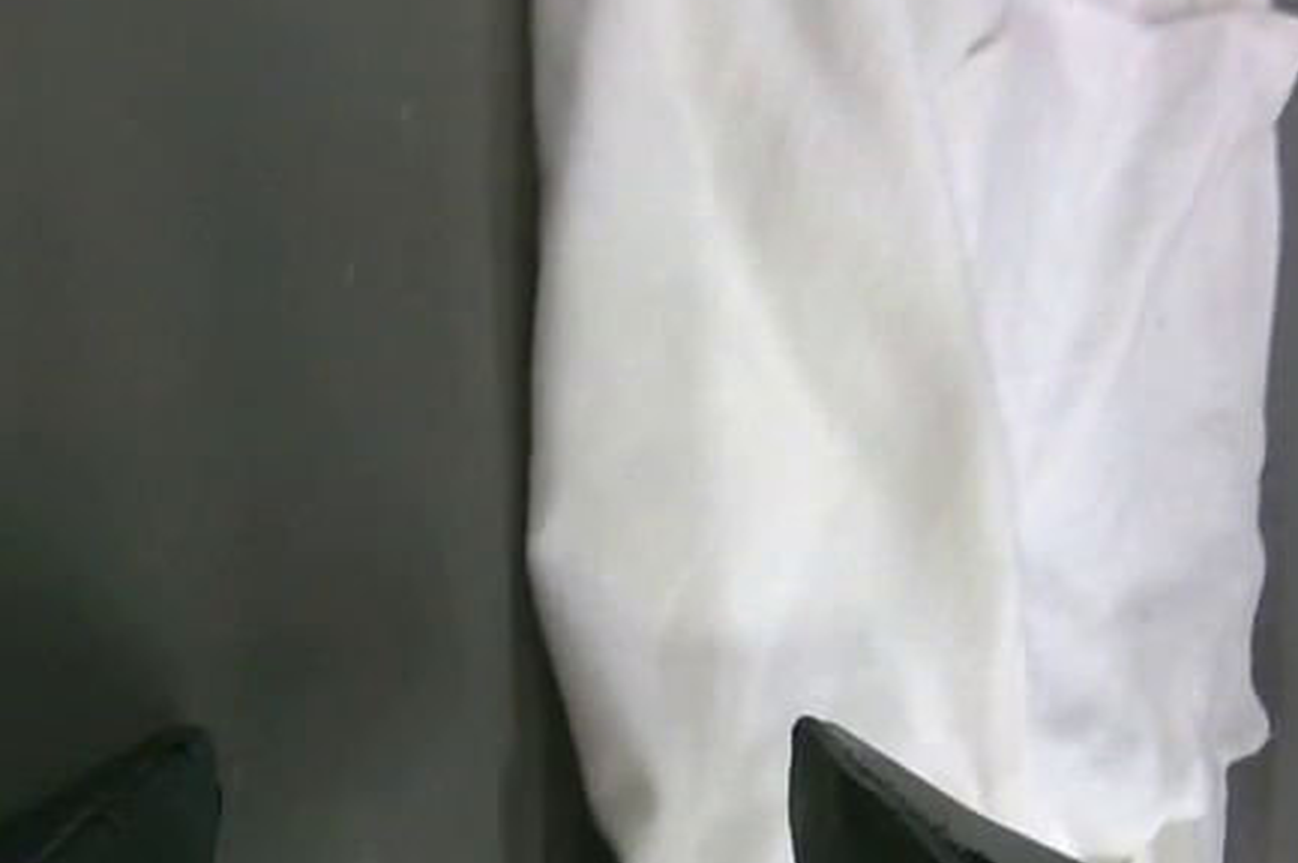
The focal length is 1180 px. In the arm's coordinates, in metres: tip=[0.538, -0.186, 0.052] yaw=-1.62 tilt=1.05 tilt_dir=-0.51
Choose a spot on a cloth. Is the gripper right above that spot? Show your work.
Cloth: pixel (909, 247)
Spot straight below the gripper: (393, 736)
Gap right in the image ≈ 0.086 m
Gap up in the image ≈ 0.080 m
Image right, in the arm's axes = (cos(yaw), sin(yaw)) = (cos(-1.62), sin(-1.62)) = (-0.049, -0.999)
Image up, in the arm's axes = (-sin(yaw), cos(yaw)) = (0.999, -0.049)
Move = gap right × image right + gap up × image up = 0.086 × (-0.049, -0.999) + 0.080 × (0.999, -0.049) = (0.076, -0.090) m
Target = tip + move = (0.538, -0.186) + (0.076, -0.090) = (0.614, -0.276) m
Distance to move = √(0.076² + (-0.090)²) = 0.118 m
Lined up (within 0.02 m)? 0.118 ≥ 0.02, so no
